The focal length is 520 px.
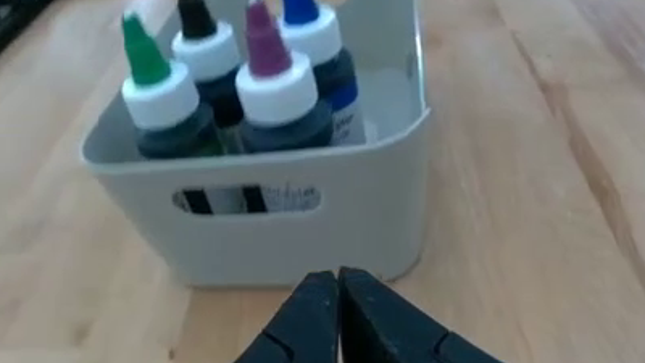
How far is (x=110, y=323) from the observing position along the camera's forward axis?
0.794ft

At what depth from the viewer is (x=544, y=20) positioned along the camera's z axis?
14.88 inches

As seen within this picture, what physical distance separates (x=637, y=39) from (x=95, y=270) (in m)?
0.35

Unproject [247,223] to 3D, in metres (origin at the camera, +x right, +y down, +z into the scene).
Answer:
(-0.031, 0.017, 0.209)

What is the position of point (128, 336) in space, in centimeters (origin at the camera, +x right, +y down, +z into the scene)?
(-9.0, 7.2, 23.4)

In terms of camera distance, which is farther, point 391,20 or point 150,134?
point 391,20

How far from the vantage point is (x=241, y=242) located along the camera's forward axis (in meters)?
0.22

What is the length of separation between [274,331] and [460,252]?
0.584 ft

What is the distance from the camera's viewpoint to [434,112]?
0.32 metres

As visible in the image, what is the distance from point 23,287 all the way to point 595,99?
0.33 metres

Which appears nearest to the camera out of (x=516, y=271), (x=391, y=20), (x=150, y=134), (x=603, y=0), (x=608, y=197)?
(x=150, y=134)

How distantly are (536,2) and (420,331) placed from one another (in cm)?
38.4

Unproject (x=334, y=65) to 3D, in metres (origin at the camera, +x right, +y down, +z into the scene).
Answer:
(0.004, -0.048, 0.218)

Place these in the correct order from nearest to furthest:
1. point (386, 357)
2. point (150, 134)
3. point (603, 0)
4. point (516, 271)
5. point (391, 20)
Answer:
point (386, 357)
point (150, 134)
point (516, 271)
point (391, 20)
point (603, 0)

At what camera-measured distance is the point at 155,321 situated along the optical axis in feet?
0.78

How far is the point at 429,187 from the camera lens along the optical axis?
10.81 inches

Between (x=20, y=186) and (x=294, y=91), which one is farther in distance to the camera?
(x=20, y=186)

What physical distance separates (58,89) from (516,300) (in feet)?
1.34

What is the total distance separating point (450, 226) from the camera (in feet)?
0.83

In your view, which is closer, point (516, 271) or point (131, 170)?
point (131, 170)

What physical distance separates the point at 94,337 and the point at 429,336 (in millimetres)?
210

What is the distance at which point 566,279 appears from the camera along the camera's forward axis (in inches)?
8.65

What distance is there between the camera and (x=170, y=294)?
0.819 ft
